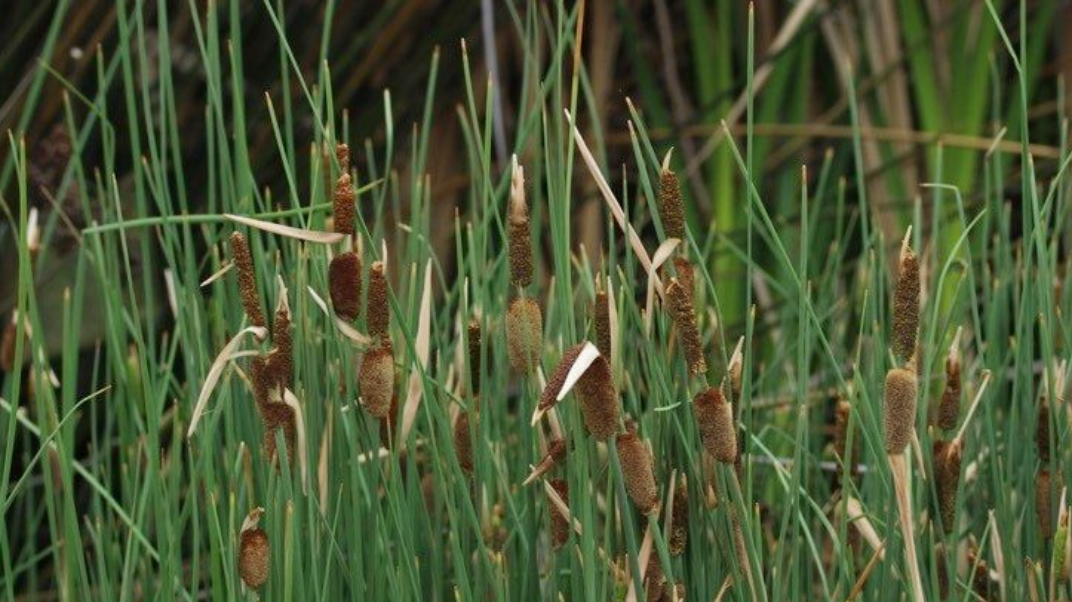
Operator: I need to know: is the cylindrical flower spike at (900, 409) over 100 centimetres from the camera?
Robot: no
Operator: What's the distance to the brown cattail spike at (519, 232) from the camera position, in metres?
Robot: 0.871 metres.
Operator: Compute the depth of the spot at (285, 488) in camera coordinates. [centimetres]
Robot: About 94.1 centimetres.
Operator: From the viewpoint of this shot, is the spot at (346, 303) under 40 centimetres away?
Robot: no
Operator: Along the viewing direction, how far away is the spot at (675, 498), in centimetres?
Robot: About 93.4 centimetres.
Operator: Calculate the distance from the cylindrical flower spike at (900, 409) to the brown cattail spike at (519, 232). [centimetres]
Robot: Around 15.6 centimetres, point to point.
